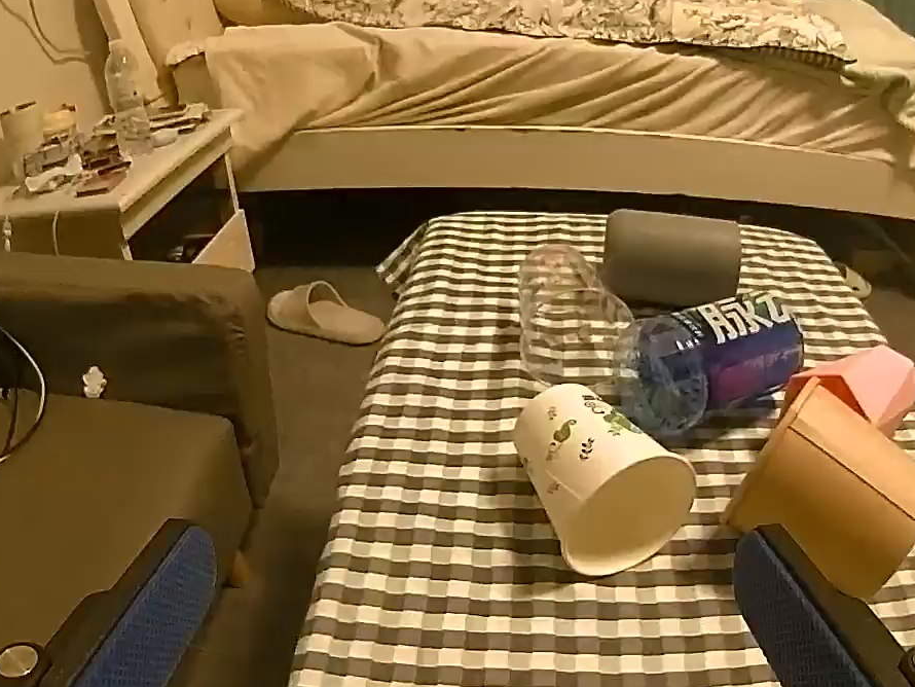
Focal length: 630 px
In this photo, which way must the white paper cup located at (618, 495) travel vertically to reach the slipper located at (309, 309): up or down?
up
Pick the white paper cup as your reference: is the slipper to the left or to the right in the frame?
left
If someone dragged the blue bottle to the slipper, would that drag bring the object closer to the camera or farther from it?
farther
Suppose the white paper cup doesn't move. Would the slipper have to travel farther from the camera or closer to the camera to reach it?
closer
On screen, is the blue bottle positioned down or up compared with the white paper cup?
up
Horizontally in the photo, is the path from the blue bottle to the slipper to the right or to the left?
left
Is the width of the white paper cup over 3.9 centimeters? (yes/no)
yes
